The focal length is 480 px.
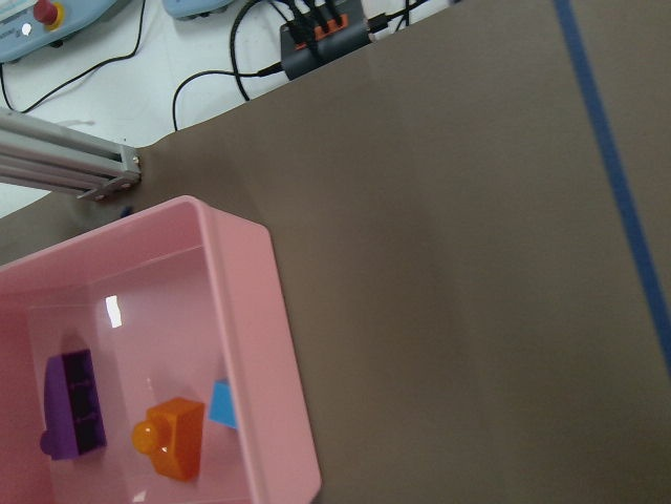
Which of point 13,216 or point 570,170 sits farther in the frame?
point 13,216

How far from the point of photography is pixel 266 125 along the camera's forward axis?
0.42 m

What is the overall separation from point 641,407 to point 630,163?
0.16 m

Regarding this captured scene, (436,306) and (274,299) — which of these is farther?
(274,299)

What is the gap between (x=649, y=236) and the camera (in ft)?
1.02

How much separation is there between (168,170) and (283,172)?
0.12m

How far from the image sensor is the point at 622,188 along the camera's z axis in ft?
1.04

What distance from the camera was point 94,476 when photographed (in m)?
0.48

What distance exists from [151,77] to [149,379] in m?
0.38

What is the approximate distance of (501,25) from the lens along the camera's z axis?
0.35 metres

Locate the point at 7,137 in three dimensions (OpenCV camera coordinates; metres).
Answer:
(-0.255, -0.088, 0.375)

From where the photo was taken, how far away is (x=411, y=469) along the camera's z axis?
366 millimetres

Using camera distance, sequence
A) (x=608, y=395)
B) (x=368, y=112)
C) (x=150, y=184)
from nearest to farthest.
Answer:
(x=608, y=395) < (x=368, y=112) < (x=150, y=184)

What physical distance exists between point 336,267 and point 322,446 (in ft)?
0.48

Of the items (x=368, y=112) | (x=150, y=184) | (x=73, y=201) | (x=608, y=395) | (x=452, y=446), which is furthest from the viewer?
(x=73, y=201)

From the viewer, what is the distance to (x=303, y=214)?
40.7 cm

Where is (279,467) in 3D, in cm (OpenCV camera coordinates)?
(-3.9, 14.7, 32.9)

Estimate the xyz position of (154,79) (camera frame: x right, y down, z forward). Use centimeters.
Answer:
(-23.0, -21.6, 61.1)

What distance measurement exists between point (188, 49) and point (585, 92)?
0.46 m

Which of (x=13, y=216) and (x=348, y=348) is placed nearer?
(x=348, y=348)

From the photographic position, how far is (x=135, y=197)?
1.566 ft

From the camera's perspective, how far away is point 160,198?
466mm

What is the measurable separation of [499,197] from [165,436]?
33.3cm
